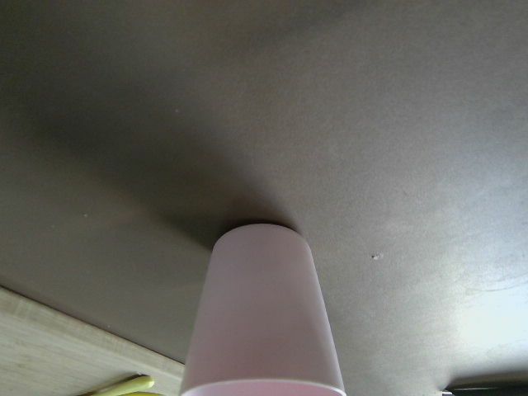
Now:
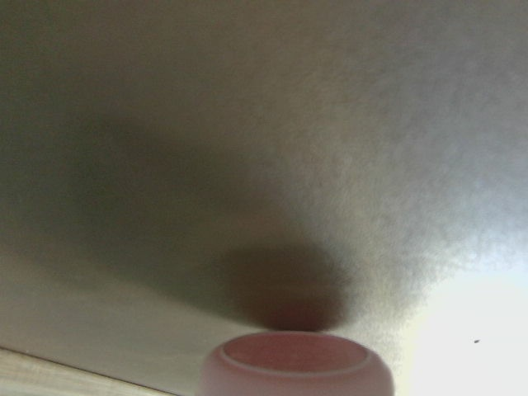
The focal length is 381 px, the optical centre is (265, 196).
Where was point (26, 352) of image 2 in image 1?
[108, 328]
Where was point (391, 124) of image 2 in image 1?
[259, 140]
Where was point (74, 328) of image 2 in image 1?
[144, 288]
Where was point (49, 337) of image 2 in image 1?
[127, 303]
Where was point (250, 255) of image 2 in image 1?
[231, 207]
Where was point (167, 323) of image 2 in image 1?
[199, 272]
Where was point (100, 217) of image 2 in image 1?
[166, 194]
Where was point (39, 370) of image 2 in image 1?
[116, 342]
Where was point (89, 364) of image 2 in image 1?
[149, 336]
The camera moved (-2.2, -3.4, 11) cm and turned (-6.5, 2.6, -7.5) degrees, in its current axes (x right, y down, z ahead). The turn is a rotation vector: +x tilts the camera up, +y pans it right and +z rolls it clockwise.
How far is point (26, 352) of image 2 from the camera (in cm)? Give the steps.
Same point in image 1: (108, 328)
Lens distortion: small
Corrected for the turn = (108, 328) rotated by (6.5, -2.6, 7.5) degrees = (79, 261)
Shift in y = 261 − 352 = -91 px
Pixels from centre = 261 − 196 = 65 px
Depth = (focal length × move down − pixels from centre × move ahead) ÷ shift = (381 × (-3.4) − 65 × 11) ÷ (-91) = (-1295.4 − 715) ÷ (-91) = -2010.4 ÷ (-91) = 22.1 cm
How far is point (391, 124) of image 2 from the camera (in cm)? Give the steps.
Same point in image 1: (259, 140)
Lens distortion: small
Corrected for the turn = (259, 140) rotated by (6.5, -2.6, 7.5) degrees = (252, 93)
Shift in x = 252 − 391 = -139 px
Pixels from centre = 252 − 265 = -13 px
Depth = (focal length × move right − pixels from centre × move ahead) ÷ shift = (381 × (-2.2) − (-13) × 11) ÷ (-139) = (-838.2 − (-143)) ÷ (-139) = -695.2 ÷ (-139) = 5.0 cm
